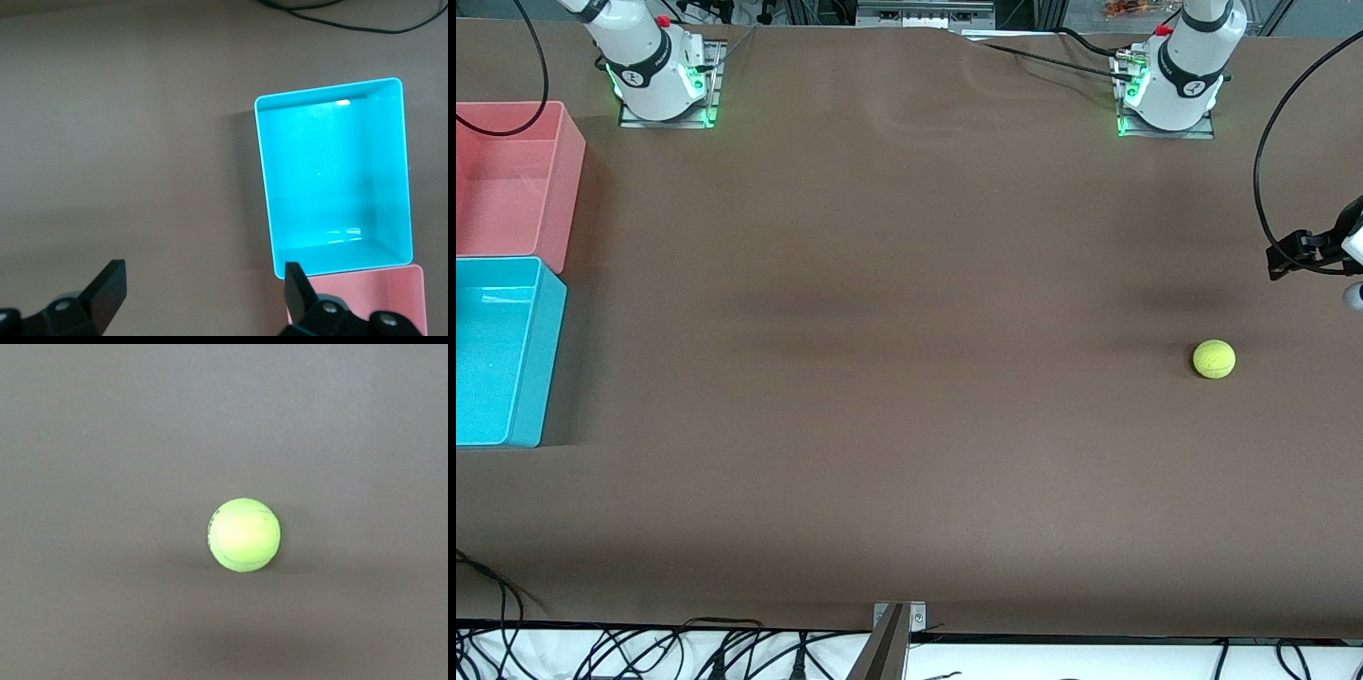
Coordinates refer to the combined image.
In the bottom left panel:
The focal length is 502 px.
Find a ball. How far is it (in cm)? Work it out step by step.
Pixel: (241, 533)
Edges: (243, 498), (243, 572)
Apparent size = 572 − 498 = 74 px
True size ≈ 6.7 cm
Distance = focal length × true size / apparent size = 502 × 6.7 / 74 = 45.5 cm
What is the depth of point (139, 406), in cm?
46.8
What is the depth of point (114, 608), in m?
0.51
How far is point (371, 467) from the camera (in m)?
0.47
